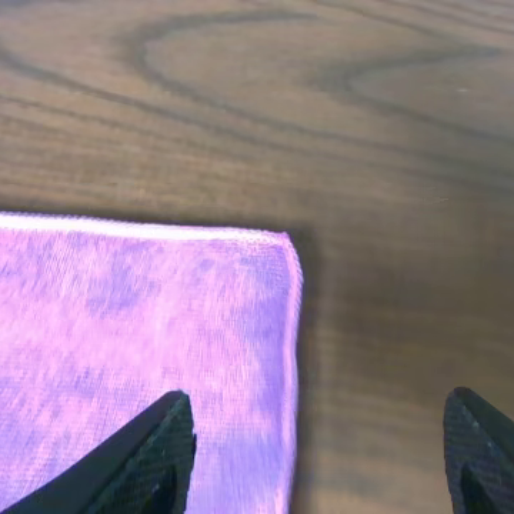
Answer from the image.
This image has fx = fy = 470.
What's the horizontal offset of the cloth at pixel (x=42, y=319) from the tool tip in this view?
left: 11.3 centimeters

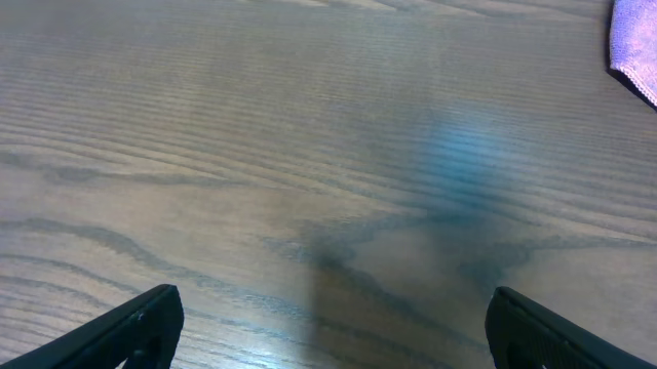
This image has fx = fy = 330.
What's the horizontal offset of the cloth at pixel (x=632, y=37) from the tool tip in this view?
right: 22.6 centimeters

